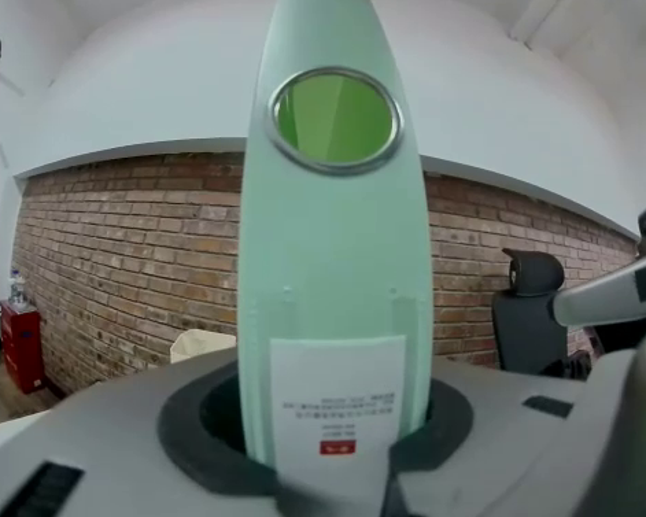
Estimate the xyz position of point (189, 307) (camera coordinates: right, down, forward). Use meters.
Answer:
(-0.467, 0.182, 0.646)

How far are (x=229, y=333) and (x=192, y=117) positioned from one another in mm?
776

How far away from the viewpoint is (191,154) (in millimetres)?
682

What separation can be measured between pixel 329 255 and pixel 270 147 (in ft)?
0.14

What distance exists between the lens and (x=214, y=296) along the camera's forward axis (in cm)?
65.4

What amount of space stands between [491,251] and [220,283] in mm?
1037

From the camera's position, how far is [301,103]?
0.07m

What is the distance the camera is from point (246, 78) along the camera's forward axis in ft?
1.87

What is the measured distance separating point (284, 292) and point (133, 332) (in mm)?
974

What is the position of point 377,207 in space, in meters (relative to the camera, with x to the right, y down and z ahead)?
(0.018, -0.016, 0.064)

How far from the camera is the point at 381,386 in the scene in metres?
0.06

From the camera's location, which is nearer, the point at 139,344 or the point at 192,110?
the point at 192,110

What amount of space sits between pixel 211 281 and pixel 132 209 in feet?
1.65

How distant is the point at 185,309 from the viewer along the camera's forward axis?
0.65 metres

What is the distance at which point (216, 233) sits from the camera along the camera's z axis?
66.9cm

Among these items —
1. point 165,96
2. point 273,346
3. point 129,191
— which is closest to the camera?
point 273,346

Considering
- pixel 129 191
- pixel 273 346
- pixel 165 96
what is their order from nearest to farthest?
pixel 273 346 → pixel 165 96 → pixel 129 191

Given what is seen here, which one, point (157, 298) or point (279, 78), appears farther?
point (157, 298)

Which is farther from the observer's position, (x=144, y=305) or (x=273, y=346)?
(x=144, y=305)

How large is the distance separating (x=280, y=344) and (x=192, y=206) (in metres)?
0.80

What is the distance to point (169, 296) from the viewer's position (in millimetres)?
644

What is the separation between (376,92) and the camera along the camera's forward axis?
0.221ft

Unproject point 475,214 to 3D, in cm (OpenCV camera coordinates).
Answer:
(61.0, -16.5, 71.5)
